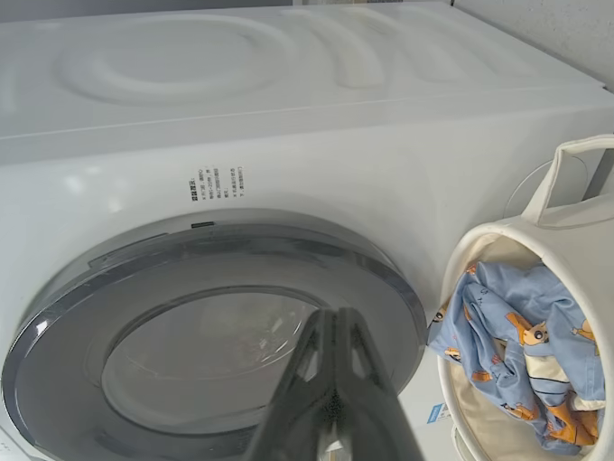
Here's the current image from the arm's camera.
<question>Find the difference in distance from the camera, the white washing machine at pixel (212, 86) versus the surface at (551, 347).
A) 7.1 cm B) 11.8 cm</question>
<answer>A)</answer>
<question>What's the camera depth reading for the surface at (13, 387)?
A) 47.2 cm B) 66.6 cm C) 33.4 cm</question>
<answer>A)</answer>
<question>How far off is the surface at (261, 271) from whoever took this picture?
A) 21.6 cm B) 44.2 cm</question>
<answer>B)</answer>
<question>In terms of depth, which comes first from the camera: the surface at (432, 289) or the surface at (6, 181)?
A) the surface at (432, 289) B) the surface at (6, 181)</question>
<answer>B)</answer>
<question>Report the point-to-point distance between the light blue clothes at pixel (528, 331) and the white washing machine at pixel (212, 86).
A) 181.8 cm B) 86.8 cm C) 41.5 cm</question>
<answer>C)</answer>
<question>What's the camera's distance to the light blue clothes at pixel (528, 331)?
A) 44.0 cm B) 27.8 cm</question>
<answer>A)</answer>
